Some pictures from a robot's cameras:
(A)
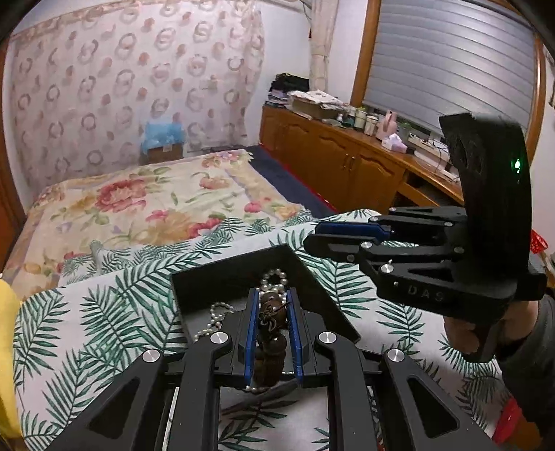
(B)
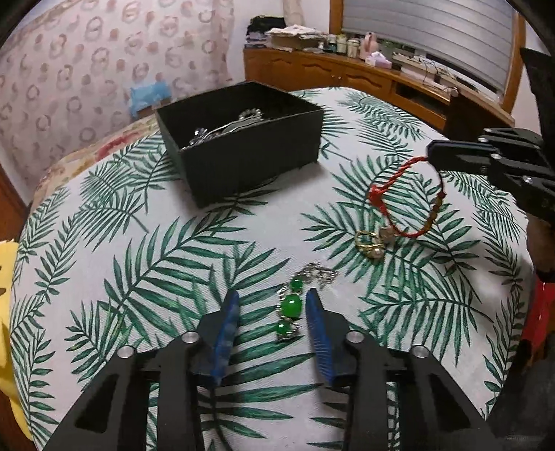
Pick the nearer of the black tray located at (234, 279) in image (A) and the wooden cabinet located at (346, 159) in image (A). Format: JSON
{"answer": "black tray"}
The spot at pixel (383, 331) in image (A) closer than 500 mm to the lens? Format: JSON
{"answer": true}
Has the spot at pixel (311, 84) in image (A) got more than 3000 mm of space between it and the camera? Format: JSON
{"answer": false}
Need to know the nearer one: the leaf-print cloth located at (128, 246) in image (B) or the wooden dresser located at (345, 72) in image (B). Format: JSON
{"answer": "leaf-print cloth"}
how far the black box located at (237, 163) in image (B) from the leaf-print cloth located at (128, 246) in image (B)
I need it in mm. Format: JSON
{"answer_mm": 110}
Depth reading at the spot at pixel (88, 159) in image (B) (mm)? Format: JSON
{"answer_mm": 798}
